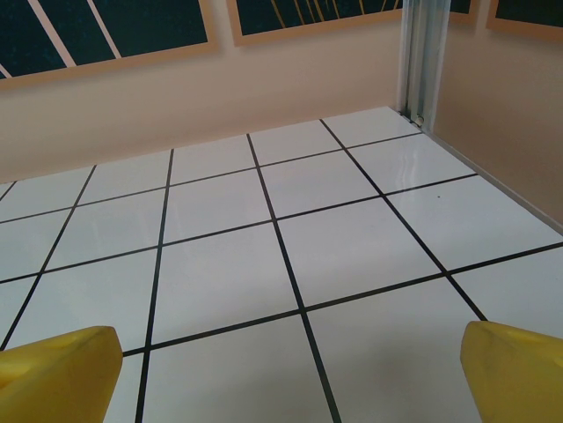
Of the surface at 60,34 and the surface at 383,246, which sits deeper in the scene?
the surface at 60,34
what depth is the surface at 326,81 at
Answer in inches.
approx. 18.8 inches
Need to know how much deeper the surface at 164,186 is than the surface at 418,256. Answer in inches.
approx. 5.1 inches
